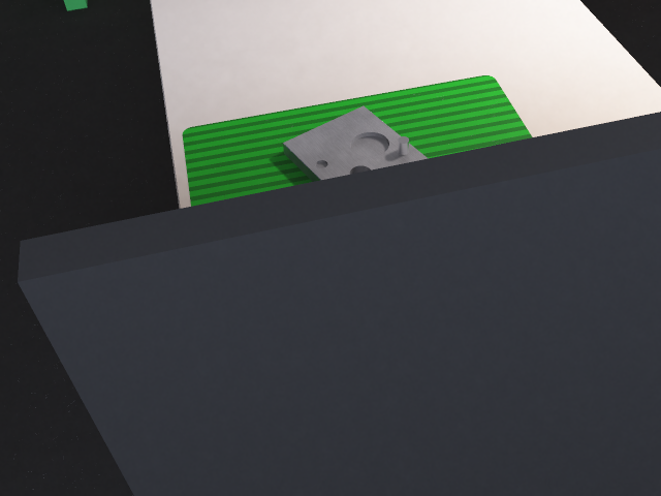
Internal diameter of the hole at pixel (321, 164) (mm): 16
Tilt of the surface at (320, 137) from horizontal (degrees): 0
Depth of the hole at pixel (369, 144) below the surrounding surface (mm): 7
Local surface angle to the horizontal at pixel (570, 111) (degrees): 0
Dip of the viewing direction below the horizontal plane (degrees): 47
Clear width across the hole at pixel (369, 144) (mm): 50
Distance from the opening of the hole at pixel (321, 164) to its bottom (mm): 4
